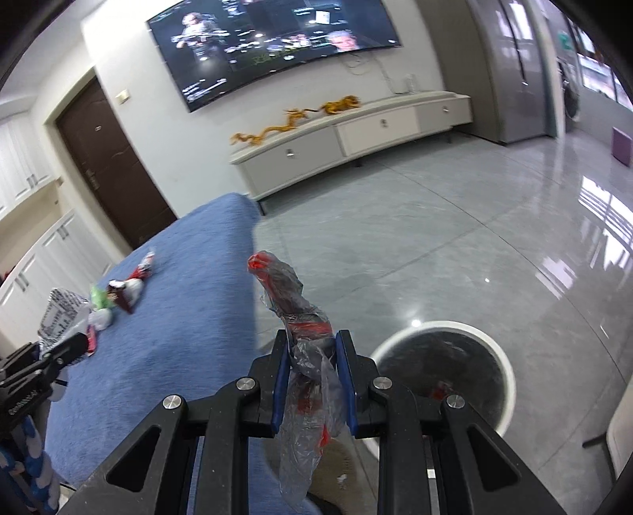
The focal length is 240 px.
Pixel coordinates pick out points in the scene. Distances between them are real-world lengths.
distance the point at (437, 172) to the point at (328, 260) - 89.9 centimetres
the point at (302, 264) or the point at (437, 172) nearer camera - the point at (302, 264)
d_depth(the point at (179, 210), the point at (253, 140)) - 28.9 centimetres
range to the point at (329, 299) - 83.6 centimetres
